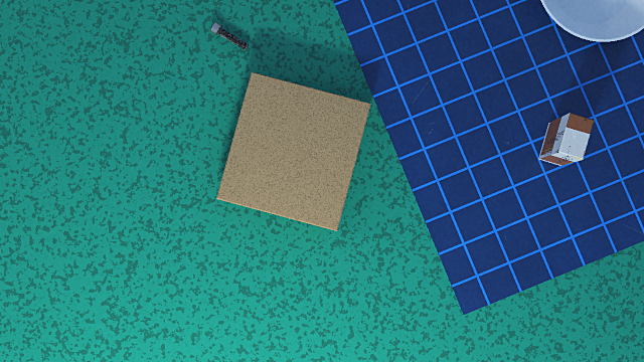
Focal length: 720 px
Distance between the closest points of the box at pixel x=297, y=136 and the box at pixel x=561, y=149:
14.0 cm
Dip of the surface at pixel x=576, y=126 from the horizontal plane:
0°
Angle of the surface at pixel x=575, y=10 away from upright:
90°
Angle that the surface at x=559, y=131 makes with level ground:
89°
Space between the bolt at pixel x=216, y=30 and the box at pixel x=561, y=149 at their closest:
24.7 cm
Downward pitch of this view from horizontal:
86°
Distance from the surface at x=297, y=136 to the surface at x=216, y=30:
11.0 cm
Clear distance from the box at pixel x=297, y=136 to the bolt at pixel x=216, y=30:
2.3 cm
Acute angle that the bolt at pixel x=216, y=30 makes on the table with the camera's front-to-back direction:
53°
